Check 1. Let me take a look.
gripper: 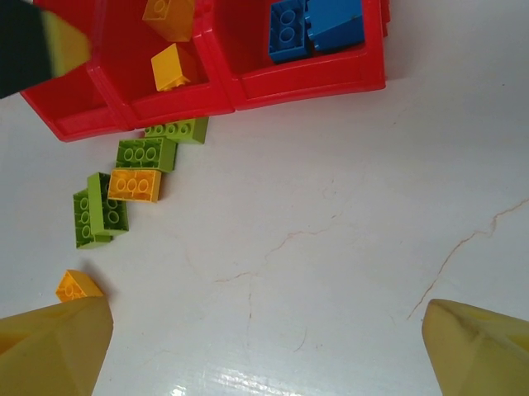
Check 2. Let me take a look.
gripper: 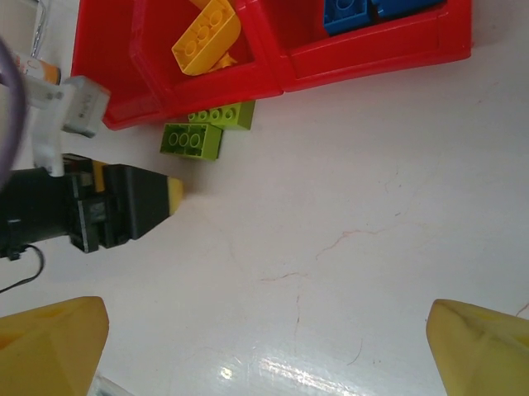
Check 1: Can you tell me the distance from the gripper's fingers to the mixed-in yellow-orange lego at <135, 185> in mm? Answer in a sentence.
That's about 274 mm.

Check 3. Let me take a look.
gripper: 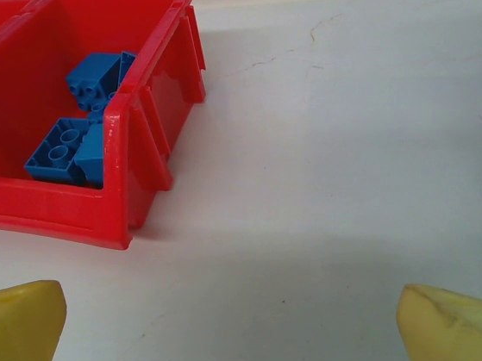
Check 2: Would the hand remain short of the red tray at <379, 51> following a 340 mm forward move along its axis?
No.

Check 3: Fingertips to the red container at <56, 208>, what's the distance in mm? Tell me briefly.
approx 112 mm

